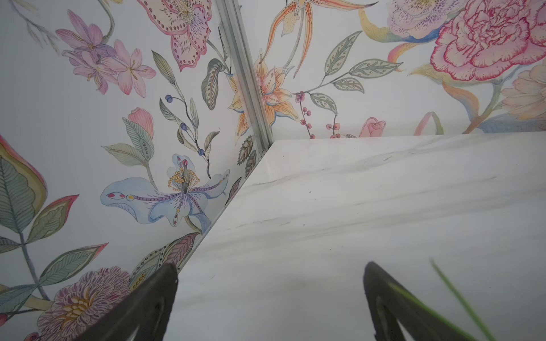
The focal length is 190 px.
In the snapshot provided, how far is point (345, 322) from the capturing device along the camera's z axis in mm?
181

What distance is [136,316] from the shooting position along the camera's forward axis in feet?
0.225

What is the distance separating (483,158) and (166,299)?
44.0 centimetres

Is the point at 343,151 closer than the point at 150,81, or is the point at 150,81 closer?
the point at 150,81

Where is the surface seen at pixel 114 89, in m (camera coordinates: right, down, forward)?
(-0.203, -0.093, 0.248)

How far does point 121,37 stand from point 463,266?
18.52 inches

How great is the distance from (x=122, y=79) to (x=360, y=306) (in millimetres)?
378

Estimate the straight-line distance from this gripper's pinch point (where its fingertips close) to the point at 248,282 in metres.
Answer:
0.163

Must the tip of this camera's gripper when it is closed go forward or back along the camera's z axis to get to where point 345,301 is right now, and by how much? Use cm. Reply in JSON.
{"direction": "forward", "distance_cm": 9.8}

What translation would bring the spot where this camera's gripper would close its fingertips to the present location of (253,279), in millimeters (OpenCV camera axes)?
(-21, 80, 140)

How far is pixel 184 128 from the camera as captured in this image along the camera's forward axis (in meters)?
0.342

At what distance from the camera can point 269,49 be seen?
1.430 ft

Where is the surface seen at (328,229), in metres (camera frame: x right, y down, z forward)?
(0.080, 0.081, 0.265)

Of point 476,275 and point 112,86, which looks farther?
point 112,86

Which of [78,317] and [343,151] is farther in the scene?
[343,151]

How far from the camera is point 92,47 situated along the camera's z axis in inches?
8.94

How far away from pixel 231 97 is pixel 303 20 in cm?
21.1

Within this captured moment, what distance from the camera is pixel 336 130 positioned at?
47.3cm

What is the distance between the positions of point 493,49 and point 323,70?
263 millimetres

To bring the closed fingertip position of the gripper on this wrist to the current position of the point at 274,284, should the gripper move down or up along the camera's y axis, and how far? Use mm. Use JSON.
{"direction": "down", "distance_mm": 79}

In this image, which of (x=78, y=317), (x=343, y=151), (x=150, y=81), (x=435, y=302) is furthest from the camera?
(x=343, y=151)

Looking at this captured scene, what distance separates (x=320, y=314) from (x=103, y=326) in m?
0.189

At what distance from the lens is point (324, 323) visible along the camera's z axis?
0.183 metres

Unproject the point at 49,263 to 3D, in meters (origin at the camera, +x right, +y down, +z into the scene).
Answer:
(-0.234, 0.096, 0.202)

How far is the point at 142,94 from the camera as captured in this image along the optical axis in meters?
0.279

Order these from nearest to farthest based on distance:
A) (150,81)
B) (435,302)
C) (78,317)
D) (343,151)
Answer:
(435,302) → (78,317) → (150,81) → (343,151)

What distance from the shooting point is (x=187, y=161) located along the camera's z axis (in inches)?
13.75
